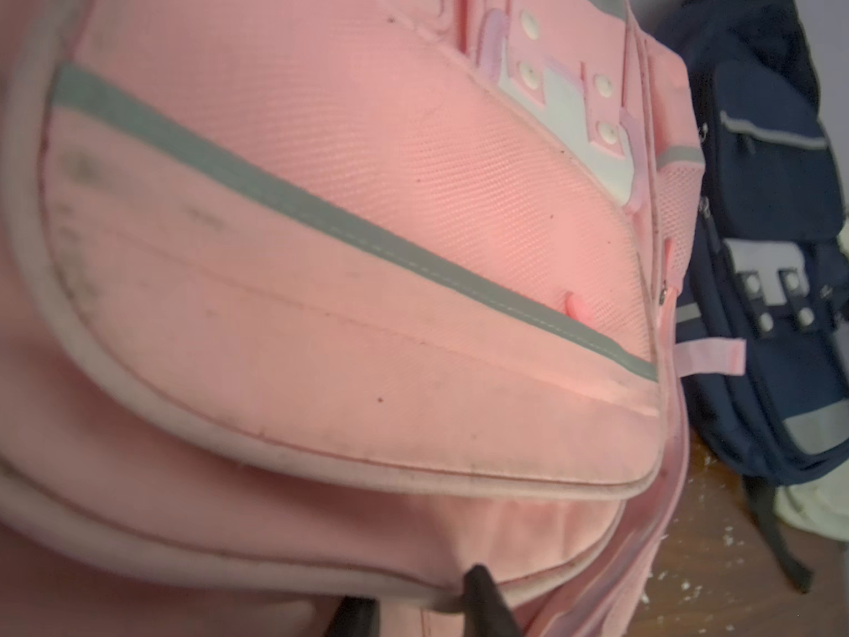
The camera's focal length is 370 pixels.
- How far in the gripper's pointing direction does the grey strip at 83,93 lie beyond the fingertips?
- 0.7 in
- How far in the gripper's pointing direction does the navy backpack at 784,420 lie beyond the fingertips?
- 6.5 in
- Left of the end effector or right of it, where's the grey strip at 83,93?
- left
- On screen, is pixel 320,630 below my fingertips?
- yep
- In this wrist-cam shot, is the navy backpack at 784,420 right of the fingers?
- yep
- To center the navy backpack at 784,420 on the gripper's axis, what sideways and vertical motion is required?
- 11.2 in right / 3.7 in down
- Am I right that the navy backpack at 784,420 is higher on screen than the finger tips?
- yep
